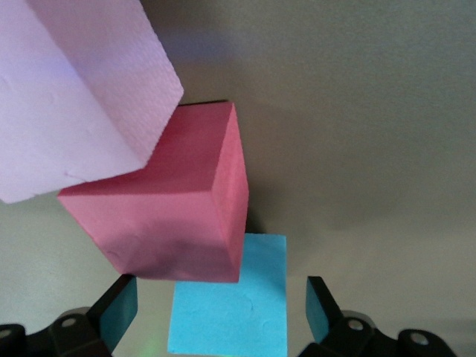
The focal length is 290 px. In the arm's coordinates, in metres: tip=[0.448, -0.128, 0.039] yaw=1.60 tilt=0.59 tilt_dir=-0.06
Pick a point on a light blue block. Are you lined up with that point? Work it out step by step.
Light blue block: pixel (231, 305)
Spot straight below the gripper: (222, 290)
Gap right in the picture: about 0.007 m
Gap up in the picture: about 0.009 m (measured in the arm's xy plane; from this camera angle, the point appears below the landing spot)
Picture right, in the arm's axes = (cos(yaw), sin(yaw)) = (cos(1.60), sin(1.60)) = (-0.029, 1.000)
Picture up, in the arm's axes = (-sin(yaw), cos(yaw)) = (-1.000, -0.029)
Move = gap right * picture right + gap up * picture up = 0.007 * (-0.029, 1.000) + 0.009 * (-1.000, -0.029) = (-0.009, 0.007) m
New position = tip + move = (0.448, -0.128) + (-0.009, 0.007) = (0.439, -0.121) m
Distance to move = sqrt((-0.009)^2 + 0.007^2) = 0.011 m
Lined up (within 0.02 m)? 0.011 < 0.02, so yes
